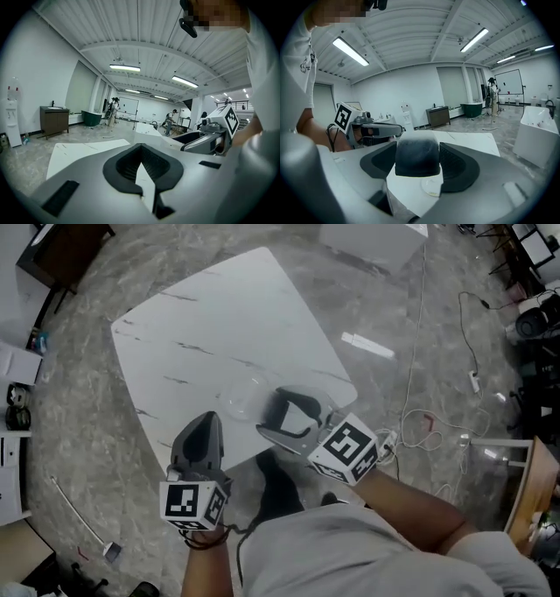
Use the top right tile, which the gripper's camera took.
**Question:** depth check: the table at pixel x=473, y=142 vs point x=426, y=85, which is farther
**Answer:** point x=426, y=85

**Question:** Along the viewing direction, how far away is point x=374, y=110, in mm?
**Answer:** ~2661 mm

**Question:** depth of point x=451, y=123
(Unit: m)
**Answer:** ~2.594 m

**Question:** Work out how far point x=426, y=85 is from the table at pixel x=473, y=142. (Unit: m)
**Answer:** ~2.698 m

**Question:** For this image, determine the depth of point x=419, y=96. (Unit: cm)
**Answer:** ~277.3 cm

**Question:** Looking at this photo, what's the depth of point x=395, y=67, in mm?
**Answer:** ~2370 mm

